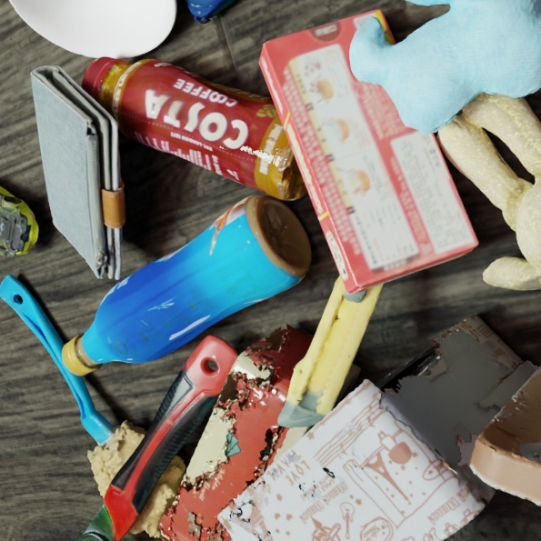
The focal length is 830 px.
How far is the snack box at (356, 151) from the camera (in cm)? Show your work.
Endpoints: (320, 26), (415, 272)
Physical size ≈ 15.2 cm
Size in pixels = √((415 − 320)² + (272 − 26)²) = 264 px
Depth = focal length × physical size / size in pixels = 830 × 15.2 / 264 = 47.8 cm
